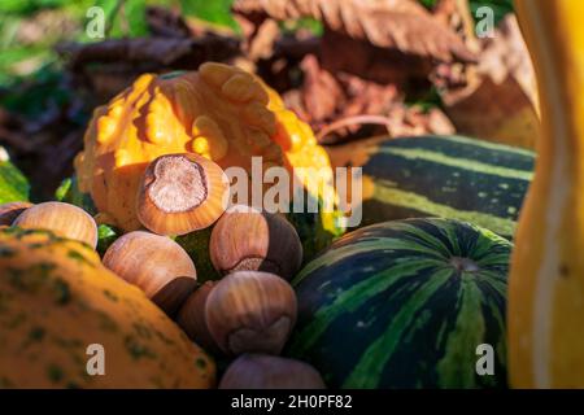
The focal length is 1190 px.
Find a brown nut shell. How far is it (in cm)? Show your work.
Pixel: (270, 374)
Opposite edges: (225, 372), (319, 375)
Apparent size = sqrt((319 - 225)**2 + (375 - 372)**2) = 94 px
Actual size ~ 2.2 cm
Distance from the camera = focal length * actual size / apparent size = 1190 * 2.2 / 94 = 27.9 cm
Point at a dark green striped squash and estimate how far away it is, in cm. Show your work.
Pixel: (405, 306)
Opposite edges: (296, 327), (506, 285)
Apparent size = sqrt((506 - 296)**2 + (327 - 285)**2) = 214 px
Actual size ~ 5.4 cm
Distance from the camera = focal length * actual size / apparent size = 1190 * 5.4 / 214 = 30.0 cm
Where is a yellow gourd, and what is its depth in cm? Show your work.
Pixel: (190, 127)
Opposite edges: (78, 156), (296, 117)
Apparent size = sqrt((296 - 78)**2 + (156 - 117)**2) = 221 px
Actual size ~ 6.7 cm
Distance from the camera = focal length * actual size / apparent size = 1190 * 6.7 / 221 = 36.1 cm
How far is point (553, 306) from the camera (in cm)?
26.2
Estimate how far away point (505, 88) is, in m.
0.505
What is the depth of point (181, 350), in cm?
28.8
